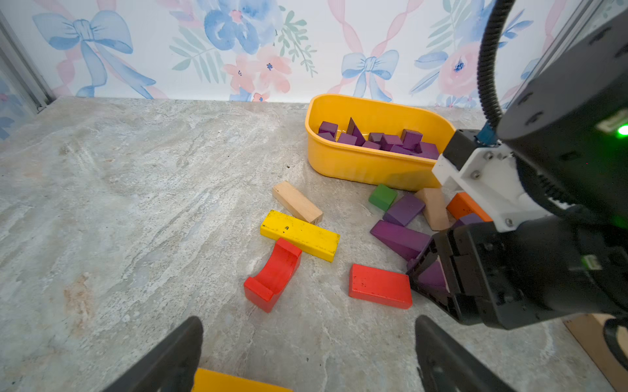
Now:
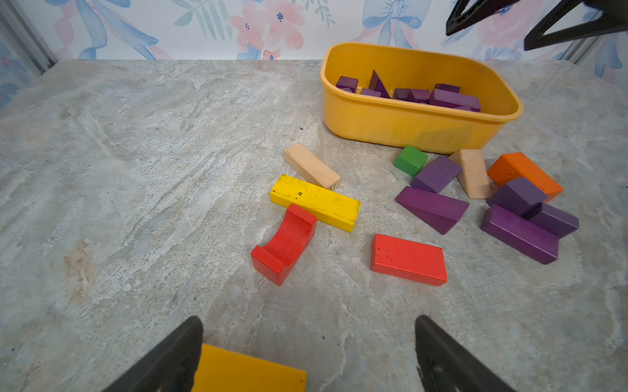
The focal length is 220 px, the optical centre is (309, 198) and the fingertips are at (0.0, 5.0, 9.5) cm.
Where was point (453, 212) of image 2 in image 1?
[417, 244]
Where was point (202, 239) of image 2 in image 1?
[197, 270]
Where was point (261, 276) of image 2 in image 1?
[251, 304]
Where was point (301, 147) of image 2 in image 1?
[288, 184]
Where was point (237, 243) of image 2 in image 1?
[229, 274]
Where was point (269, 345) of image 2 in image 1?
[259, 368]
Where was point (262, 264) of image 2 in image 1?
[253, 293]
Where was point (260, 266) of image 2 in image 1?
[251, 294]
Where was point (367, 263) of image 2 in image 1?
[345, 290]
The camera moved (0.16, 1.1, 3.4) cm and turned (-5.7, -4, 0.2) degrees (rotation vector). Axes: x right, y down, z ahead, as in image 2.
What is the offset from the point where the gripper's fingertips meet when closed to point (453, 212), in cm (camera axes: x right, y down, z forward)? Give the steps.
Match in image 1: (417, 244)
Lens distortion: small
Without the rotation = (417, 244) rotated by (5.7, 4, -0.2) degrees = (435, 222)
Parallax in x = 435 - 453 = -18 px
Pixels from centre = 435 - 309 = 126 px
Depth = (focal length · move right - pixels from centre · move ahead) / parallax = (220 · 0.16 - 126 · 3.4) / (-18) = (35.2 - 428.4) / (-18) = -393.2 / (-18) = 21.8 cm
Right of the camera = (x - centre x) · depth / focal length = (453 - 309) · 21.8 / 220 = 14.3 cm
Down from the camera = (y - centre y) · depth / focal length = (212 - 198) · 21.8 / 220 = 1.4 cm
From the fingertips = (right, down, depth) - fingertips = (14.3, 1.4, 21.8) - (0.0, 5.0, 9.5) = (14.3, -3.6, 12.3) cm
Would closing now pinch that exact spot? no
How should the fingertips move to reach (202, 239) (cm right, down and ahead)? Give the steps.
Match in image 1: (197, 270)
Lens distortion: small
Without the rotation = (197, 270) rotated by (5.7, 4, -0.2) degrees = (219, 245)
Parallax in x = 219 - 202 = 17 px
Pixels from centre = 219 - 309 = -90 px
Depth = (focal length · move right - pixels from centre · move ahead) / parallax = (220 · 0.16 - (-90) · 3.4) / 17 = (35.2 - (-306)) / 17 = 341.2 / 17 = 20.1 cm
Right of the camera ≈ -9.8 cm
Down from the camera ≈ 3.5 cm
From the fingertips = (right, down, depth) - fingertips = (-9.8, 3.5, 20.1) - (0.0, 5.0, 9.5) = (-9.8, -1.5, 10.6) cm
Would closing now pinch that exact spot? no
